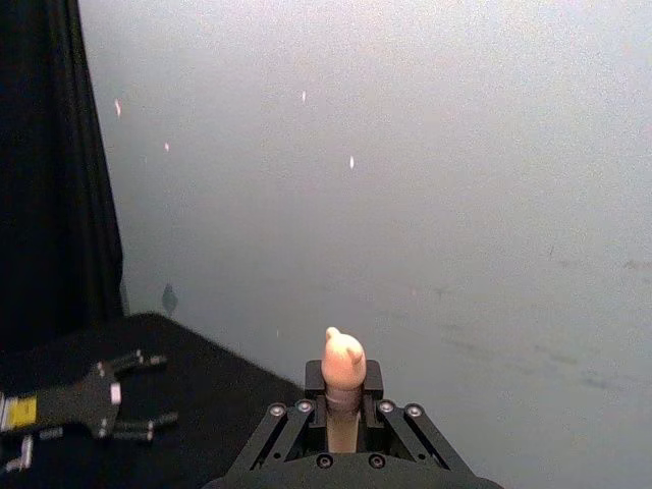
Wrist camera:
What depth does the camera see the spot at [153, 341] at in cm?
78.7
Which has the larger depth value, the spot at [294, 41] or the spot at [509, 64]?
spot at [294, 41]
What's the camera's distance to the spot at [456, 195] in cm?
42.8
